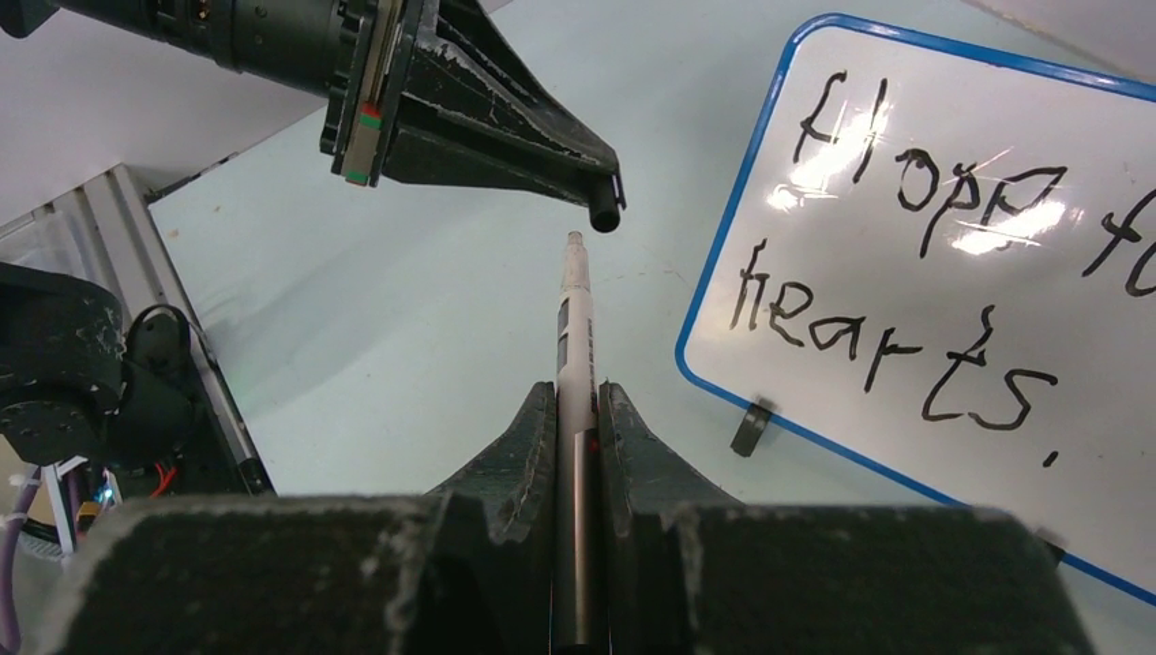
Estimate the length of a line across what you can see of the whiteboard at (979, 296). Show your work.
Physical size ≈ 21.1 cm
Opposite edges: (911, 486), (1063, 68)
Size in pixels = √((1063 - 911)² + (486 - 68)²) = 445 px
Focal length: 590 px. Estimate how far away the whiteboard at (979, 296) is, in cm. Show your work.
Depth = focal length · physical size / size in pixels = 590 · 21.1 / 445 = 28.0 cm
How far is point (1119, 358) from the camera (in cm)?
26.3
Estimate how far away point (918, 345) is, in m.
0.300
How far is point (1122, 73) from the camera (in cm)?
47.6
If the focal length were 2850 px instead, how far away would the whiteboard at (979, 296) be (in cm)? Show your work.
Depth = focal length · physical size / size in pixels = 2850 · 21.1 / 445 = 135.1 cm
